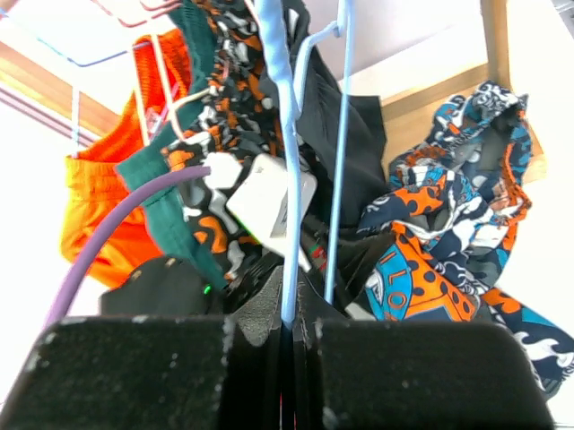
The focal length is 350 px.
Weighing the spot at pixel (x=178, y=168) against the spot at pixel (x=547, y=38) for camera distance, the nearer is the spot at pixel (x=178, y=168).
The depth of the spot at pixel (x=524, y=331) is 18.2 in.
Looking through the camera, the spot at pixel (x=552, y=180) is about 20.4 in away.
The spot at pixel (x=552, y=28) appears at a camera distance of 23.0 in.
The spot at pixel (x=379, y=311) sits 13.5 in from the camera.
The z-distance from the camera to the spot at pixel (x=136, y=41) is 18.5 in.
